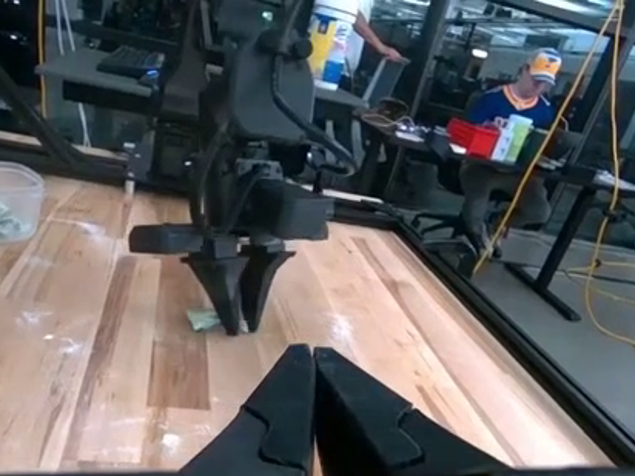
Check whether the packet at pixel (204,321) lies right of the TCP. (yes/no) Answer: no
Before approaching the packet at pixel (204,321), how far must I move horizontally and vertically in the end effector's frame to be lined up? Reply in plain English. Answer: The alignment correction needed for the packet at pixel (204,321) in the end effector's frame is 6.8 cm left and 13.2 cm down.
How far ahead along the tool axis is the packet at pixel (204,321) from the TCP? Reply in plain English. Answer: Ignoring sideways offset, the packet at pixel (204,321) is ahead of the fingertips along the gripper's axis by 30.1 cm.
